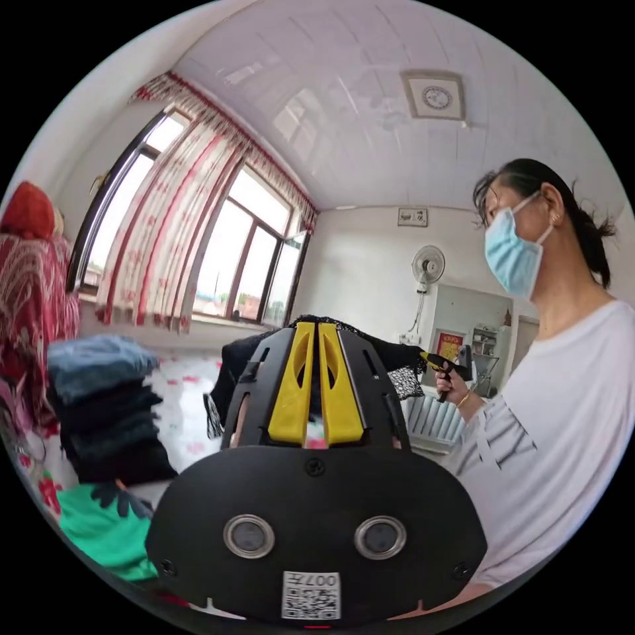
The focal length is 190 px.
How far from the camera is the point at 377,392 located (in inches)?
2.99

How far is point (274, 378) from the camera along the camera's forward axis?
3.10 inches

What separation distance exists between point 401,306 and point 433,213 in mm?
1439

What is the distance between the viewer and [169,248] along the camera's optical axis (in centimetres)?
121.4

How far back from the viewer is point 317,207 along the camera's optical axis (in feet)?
8.668

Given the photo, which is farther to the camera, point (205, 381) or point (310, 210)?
point (310, 210)

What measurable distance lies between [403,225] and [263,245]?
6.456 ft

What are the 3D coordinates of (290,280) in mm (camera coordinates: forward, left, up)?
(2574, 421, 616)

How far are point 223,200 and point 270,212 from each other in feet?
3.133

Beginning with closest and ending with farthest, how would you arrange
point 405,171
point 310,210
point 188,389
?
point 188,389 < point 405,171 < point 310,210

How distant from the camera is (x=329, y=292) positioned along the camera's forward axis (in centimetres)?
258.1

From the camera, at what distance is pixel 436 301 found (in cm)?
208.1

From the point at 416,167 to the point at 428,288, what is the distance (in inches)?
58.41

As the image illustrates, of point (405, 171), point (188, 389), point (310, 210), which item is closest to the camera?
point (188, 389)

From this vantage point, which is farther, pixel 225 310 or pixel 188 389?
pixel 225 310

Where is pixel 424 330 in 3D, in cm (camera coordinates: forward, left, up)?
(212.6, -132.3, -8.4)

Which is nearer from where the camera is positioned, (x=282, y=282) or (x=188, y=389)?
(x=188, y=389)

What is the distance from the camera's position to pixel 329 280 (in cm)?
259.2

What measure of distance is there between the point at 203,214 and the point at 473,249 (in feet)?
10.402

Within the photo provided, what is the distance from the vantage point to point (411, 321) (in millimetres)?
2182

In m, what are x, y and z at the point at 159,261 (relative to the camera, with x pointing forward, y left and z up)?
(1.171, 1.358, 0.523)

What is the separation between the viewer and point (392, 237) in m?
2.280

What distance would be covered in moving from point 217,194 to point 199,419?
6.134 feet
